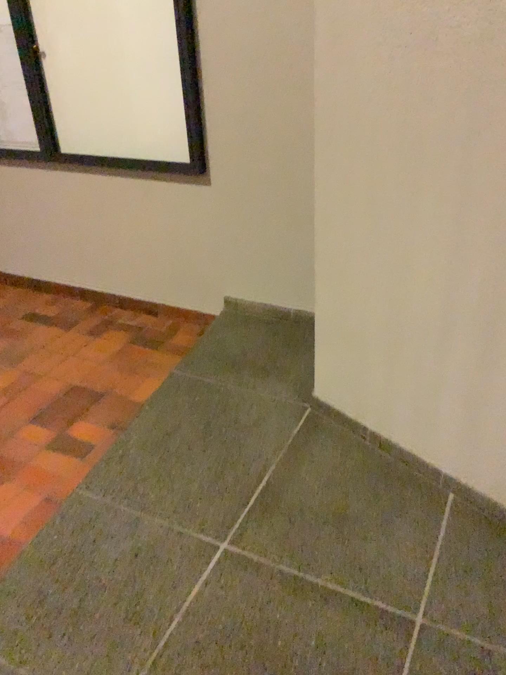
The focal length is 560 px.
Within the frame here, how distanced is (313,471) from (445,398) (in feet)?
1.72

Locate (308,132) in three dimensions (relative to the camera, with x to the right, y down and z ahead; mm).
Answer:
(240, -844, 2393)

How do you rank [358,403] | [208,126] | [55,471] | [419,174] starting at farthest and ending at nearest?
[208,126] > [55,471] > [358,403] > [419,174]

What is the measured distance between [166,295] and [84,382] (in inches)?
28.9

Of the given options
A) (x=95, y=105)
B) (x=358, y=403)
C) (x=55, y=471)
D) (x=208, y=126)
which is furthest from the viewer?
(x=95, y=105)

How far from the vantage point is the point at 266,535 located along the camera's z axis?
1720 millimetres

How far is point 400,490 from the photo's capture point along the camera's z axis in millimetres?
1847

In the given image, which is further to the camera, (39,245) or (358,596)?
(39,245)

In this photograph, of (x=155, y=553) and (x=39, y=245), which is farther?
(x=39, y=245)

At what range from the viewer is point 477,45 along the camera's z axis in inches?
50.0

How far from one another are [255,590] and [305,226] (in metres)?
1.63

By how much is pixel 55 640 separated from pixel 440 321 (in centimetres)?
136

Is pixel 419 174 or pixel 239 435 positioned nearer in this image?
pixel 419 174

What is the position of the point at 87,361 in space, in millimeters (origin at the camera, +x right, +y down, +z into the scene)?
(-861, 162, 2936)

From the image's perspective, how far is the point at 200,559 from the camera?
1.66 metres

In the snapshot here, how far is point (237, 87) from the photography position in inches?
97.0

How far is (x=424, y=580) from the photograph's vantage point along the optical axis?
61.4 inches

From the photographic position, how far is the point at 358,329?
192 cm

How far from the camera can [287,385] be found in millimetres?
2404

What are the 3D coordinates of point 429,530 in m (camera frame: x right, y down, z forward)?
(0.54, 0.61, 1.71)

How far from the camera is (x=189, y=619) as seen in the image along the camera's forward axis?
4.90ft

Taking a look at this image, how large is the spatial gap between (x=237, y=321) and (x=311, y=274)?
446 mm

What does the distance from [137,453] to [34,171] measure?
2.01 metres
